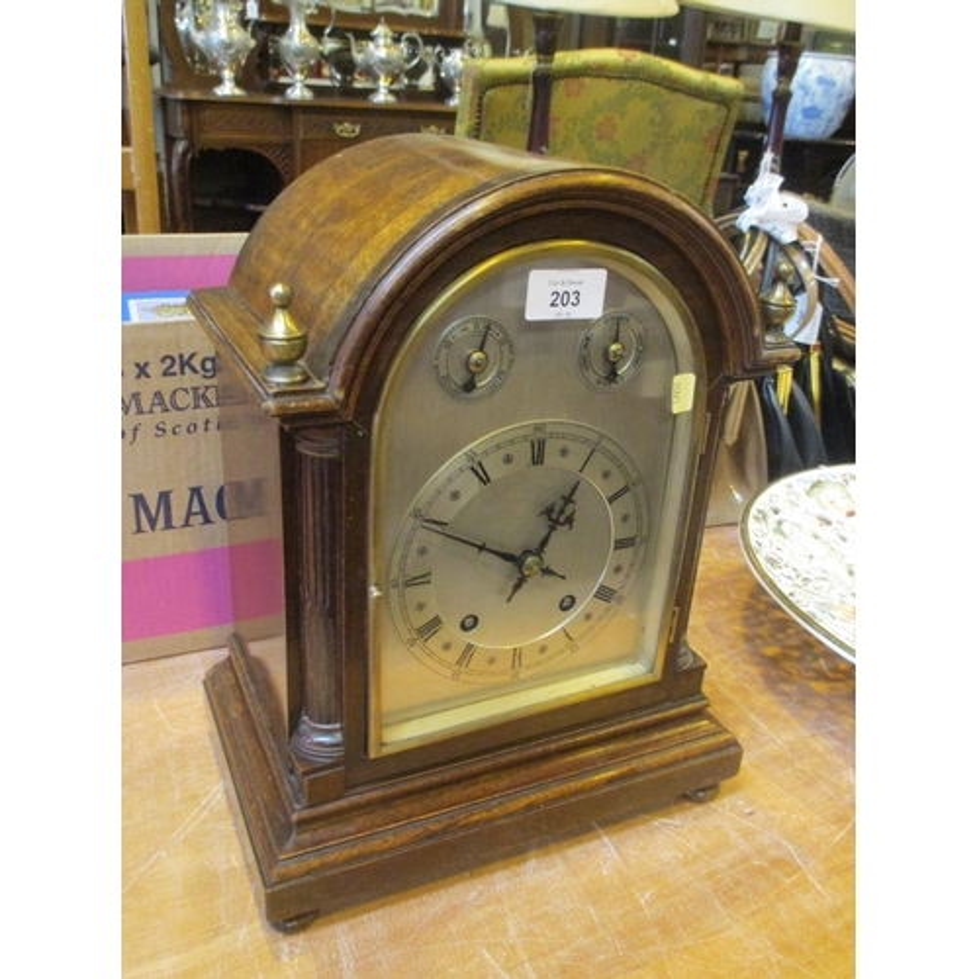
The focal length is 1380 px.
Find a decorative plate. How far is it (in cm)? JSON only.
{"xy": [807, 551], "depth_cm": 83.9}
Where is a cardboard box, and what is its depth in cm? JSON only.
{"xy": [173, 455], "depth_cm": 79.2}
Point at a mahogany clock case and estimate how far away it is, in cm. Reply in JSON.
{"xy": [326, 559], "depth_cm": 61.5}
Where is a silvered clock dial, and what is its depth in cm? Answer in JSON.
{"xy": [527, 492], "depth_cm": 64.9}
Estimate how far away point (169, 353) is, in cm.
77.1
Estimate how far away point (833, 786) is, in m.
0.735
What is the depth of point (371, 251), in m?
0.585
